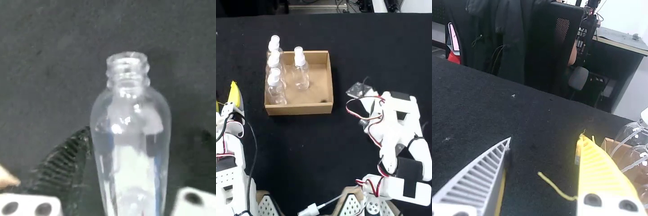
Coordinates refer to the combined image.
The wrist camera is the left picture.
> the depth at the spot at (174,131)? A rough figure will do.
approx. 13 cm
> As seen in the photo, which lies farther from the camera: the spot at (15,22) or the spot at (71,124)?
the spot at (71,124)
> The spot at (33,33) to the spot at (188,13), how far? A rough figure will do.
approx. 8 cm
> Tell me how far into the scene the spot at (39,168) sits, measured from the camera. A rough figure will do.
approx. 10 cm
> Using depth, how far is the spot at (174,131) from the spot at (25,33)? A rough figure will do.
approx. 11 cm
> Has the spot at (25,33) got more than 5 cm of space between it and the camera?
yes
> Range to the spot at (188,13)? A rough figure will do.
approx. 10 cm
